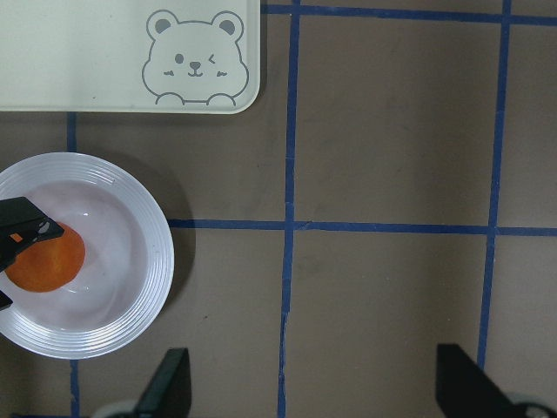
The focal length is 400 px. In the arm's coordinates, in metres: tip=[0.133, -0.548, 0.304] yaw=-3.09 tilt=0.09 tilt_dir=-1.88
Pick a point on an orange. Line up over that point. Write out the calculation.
Orange: at (49, 265)
Where the gripper would land: (283, 251)
Gap right in the picture ~ -0.232 m
Gap up in the picture ~ 0.002 m
Picture right, in the arm's axes = (cos(yaw), sin(yaw)) = (cos(-3.09), sin(-3.09)) = (-0.999, -0.052)
Picture up, in the arm's axes = (-sin(yaw), cos(yaw)) = (0.052, -0.999)
Move = gap right * picture right + gap up * picture up = -0.232 * (-0.999, -0.052) + 0.002 * (0.052, -0.999) = (0.232, 0.010) m
Goal = tip + move = (0.133, -0.548) + (0.232, 0.010) = (0.365, -0.538) m
Length of the move = sqrt(0.232**2 + 0.010**2) = 0.232 m
Lined up before moving (within 0.02 m)? 0.232 >= 0.02, so no
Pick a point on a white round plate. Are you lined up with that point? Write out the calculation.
White round plate: at (88, 318)
Where the gripper would land: (283, 251)
Gap right in the picture ~ -0.222 m
Gap up in the picture ~ -0.068 m
Picture right, in the arm's axes = (cos(yaw), sin(yaw)) = (cos(-3.09), sin(-3.09)) = (-0.999, -0.052)
Picture up, in the arm's axes = (-sin(yaw), cos(yaw)) = (0.052, -0.999)
Move = gap right * picture right + gap up * picture up = -0.222 * (-0.999, -0.052) + (-0.068) * (0.052, -0.999) = (0.218, 0.079) m
Goal = tip + move = (0.133, -0.548) + (0.218, 0.079) = (0.351, -0.469) m
Length of the move = sqrt(0.218**2 + 0.079**2) = 0.232 m
Lined up (within 0.02 m)? 0.232 >= 0.02, so no
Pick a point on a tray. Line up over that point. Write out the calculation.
Tray: at (76, 56)
Where the gripper would land: (283, 251)
Gap right in the picture ~ -0.221 m
Gap up in the picture ~ 0.222 m
Picture right, in the arm's axes = (cos(yaw), sin(yaw)) = (cos(-3.09), sin(-3.09)) = (-0.999, -0.052)
Picture up, in the arm's axes = (-sin(yaw), cos(yaw)) = (0.052, -0.999)
Move = gap right * picture right + gap up * picture up = -0.221 * (-0.999, -0.052) + 0.222 * (0.052, -0.999) = (0.232, -0.210) m
Goal = tip + move = (0.133, -0.548) + (0.232, -0.210) = (0.365, -0.758) m
Length of the move = sqrt(0.232**2 + (-0.210)**2) = 0.313 m
Lined up before moving (within 0.02 m)? 0.313 >= 0.02, so no
